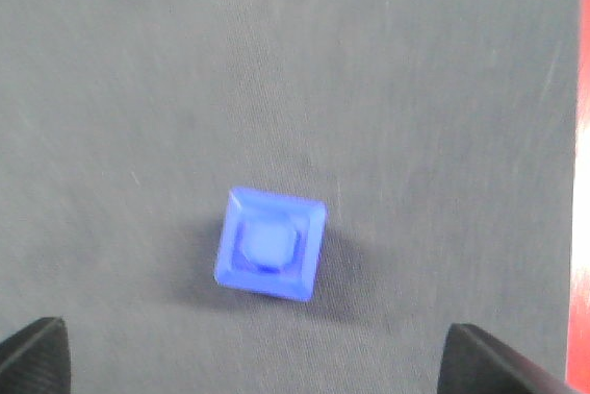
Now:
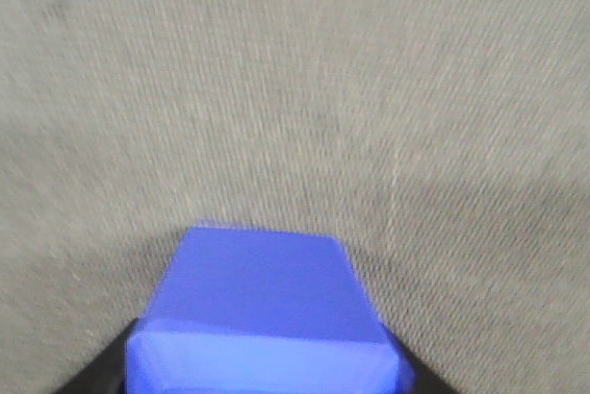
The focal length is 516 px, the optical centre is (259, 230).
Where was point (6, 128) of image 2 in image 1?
[157, 168]
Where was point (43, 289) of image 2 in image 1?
[163, 247]
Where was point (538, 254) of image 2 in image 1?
[413, 227]
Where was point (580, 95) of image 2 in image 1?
[421, 151]
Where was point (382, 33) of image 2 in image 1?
[328, 126]
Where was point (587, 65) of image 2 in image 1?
[422, 138]
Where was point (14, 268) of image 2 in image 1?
[150, 236]
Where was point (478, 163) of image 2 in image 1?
[378, 182]
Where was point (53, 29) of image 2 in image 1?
[184, 126]
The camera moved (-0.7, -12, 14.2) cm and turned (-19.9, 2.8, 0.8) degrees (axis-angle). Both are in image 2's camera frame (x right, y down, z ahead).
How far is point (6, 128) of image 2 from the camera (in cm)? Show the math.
In image 1: (157, 168)
Lens distortion: small
Corrected for the turn = (157, 168) rotated by (19.9, -2.8, -0.8) degrees = (115, -30)
Parallax in y = -30 - 128 = -158 px
Pixels from centre = -30 - 230 = -260 px
Depth = (focal length * move down - pixels from centre * move ahead) / parallax = (516 * (-12) - (-260) * 14.2) / (-158) = (-6192 - (-3692)) / (-158) = -2500 / (-158) = 15.8 cm
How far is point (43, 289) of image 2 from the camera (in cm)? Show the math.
In image 1: (163, 247)
Lens distortion: small
Corrected for the turn = (163, 247) rotated by (19.9, -2.8, -0.8) degrees = (130, 63)
Parallax in y = 63 - 289 = -226 px
Pixels from centre = 63 - 230 = -167 px
Depth = (focal length * move down - pixels from centre * move ahead) / parallax = (516 * (-12) - (-167) * 14.2) / (-226) = (-6192 - (-2371.4)) / (-226) = -3820.6 / (-226) = 16.9 cm
